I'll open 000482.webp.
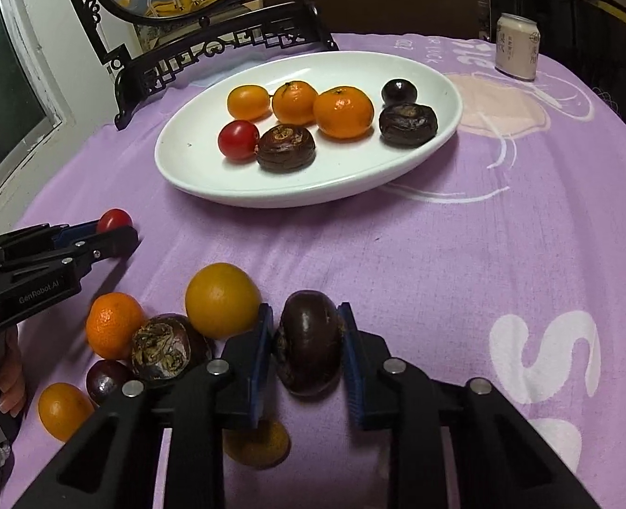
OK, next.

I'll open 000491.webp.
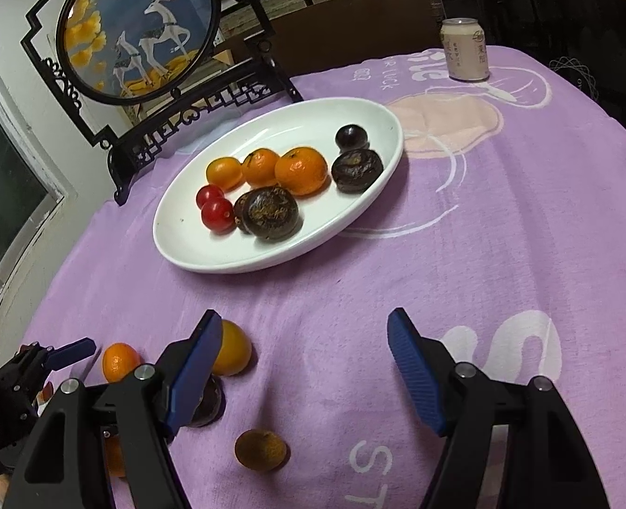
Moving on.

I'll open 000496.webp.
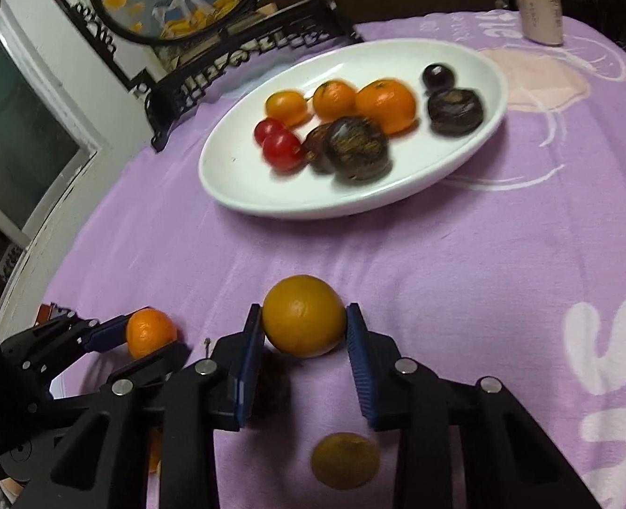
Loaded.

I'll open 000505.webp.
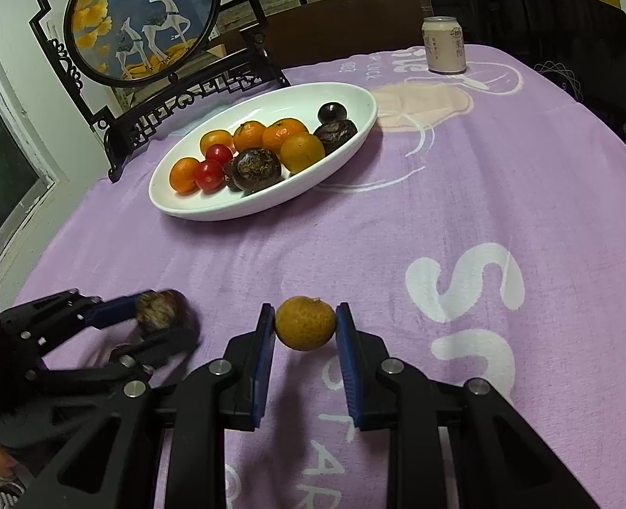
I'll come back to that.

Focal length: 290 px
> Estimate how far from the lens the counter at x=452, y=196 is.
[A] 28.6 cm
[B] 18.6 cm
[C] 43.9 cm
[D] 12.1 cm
B
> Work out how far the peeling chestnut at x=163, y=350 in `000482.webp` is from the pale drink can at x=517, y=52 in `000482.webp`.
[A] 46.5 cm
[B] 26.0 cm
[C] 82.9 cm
A
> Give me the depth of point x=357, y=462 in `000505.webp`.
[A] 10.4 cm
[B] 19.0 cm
A
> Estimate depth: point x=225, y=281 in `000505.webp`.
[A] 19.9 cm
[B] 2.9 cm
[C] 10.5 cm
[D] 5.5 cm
A
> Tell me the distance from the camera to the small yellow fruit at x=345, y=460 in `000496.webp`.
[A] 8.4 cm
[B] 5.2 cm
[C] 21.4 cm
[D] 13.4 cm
A
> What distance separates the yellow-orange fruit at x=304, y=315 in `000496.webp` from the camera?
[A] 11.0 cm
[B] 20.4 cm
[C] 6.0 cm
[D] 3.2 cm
A
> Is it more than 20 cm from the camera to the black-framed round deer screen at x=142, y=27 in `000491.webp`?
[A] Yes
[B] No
A
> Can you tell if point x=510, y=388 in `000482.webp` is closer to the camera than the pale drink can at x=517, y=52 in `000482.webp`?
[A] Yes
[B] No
A
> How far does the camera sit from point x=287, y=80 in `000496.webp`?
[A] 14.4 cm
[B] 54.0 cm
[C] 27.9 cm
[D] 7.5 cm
C
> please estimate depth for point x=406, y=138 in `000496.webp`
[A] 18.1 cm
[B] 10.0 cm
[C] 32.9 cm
A
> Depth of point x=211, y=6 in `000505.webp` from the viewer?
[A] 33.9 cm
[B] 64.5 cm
A
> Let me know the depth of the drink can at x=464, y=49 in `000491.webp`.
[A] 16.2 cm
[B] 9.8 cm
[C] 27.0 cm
C
